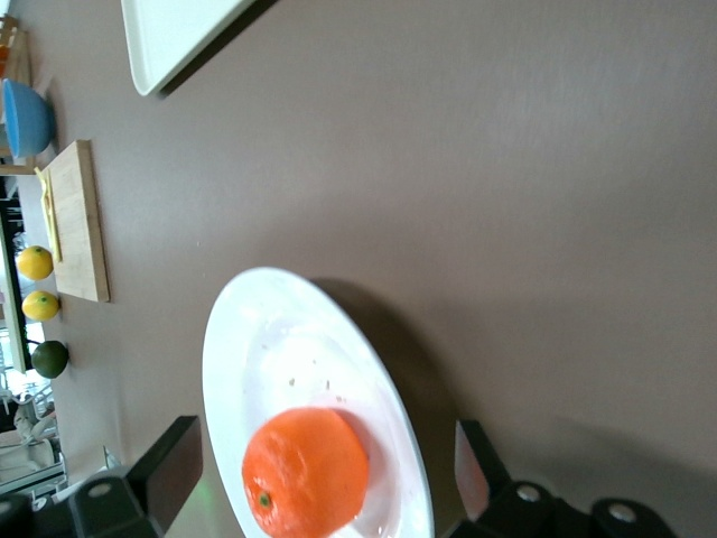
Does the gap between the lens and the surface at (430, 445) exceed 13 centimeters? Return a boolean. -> true
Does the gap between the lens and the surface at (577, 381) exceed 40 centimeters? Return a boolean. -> false
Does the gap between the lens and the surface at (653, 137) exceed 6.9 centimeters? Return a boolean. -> true
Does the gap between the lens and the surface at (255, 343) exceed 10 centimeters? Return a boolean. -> true
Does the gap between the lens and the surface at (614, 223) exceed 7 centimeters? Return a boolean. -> true
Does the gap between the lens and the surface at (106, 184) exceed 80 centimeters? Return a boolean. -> false
